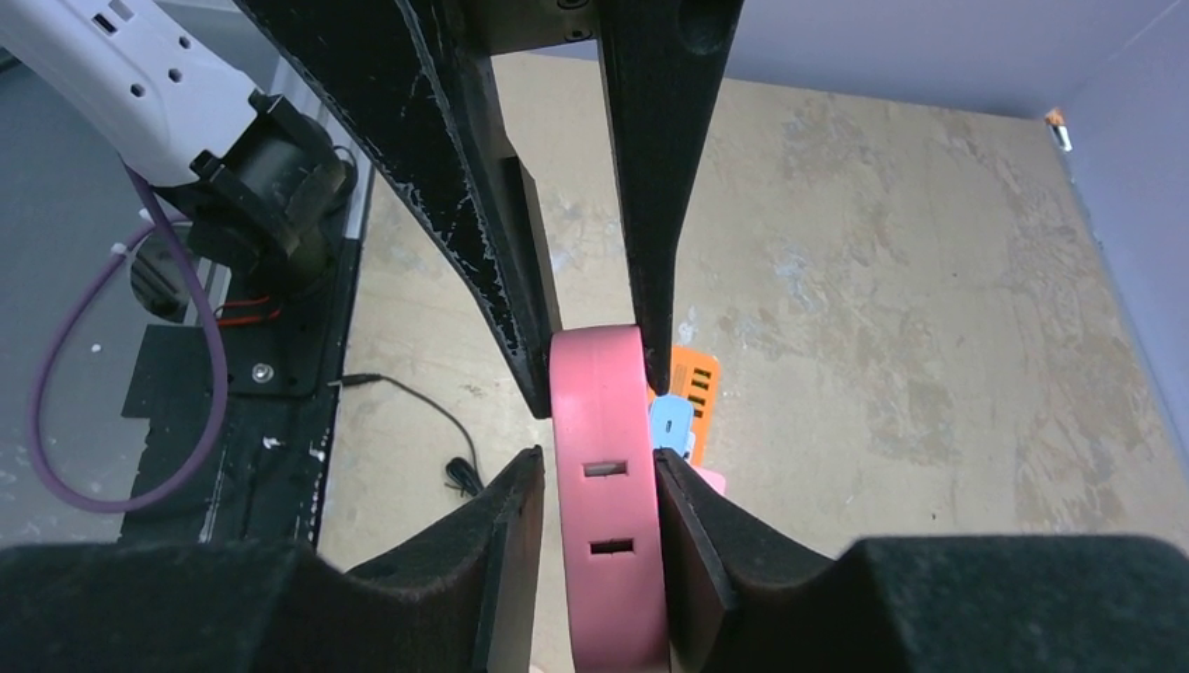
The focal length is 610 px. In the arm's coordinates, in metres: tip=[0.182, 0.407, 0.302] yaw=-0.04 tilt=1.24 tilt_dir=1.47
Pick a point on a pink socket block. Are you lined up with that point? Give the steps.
Pink socket block: pixel (596, 356)
Where the gripper would land if lowered vertically: (522, 558)
Gap right in the image ~ -0.008 m, after correcting for the viewing angle (in raw pixels, the point is right of the landing spot)
Gap up in the image ~ 0.005 m
Image right, in the arm's axes = (cos(yaw), sin(yaw)) = (cos(-0.04), sin(-0.04)) = (0.999, -0.040)
Image up, in the arm's axes = (-sin(yaw), cos(yaw)) = (0.040, 0.999)
Move = gap right * image right + gap up * image up = -0.008 * (0.999, -0.040) + 0.005 * (0.040, 0.999) = (-0.008, 0.005) m
Goal = tip + move = (0.182, 0.407) + (-0.008, 0.005) = (0.174, 0.412) m
Distance to move = sqrt((-0.008)**2 + 0.005**2) = 0.009 m
Lined up (within 0.02 m)? 0.009 < 0.02, so yes
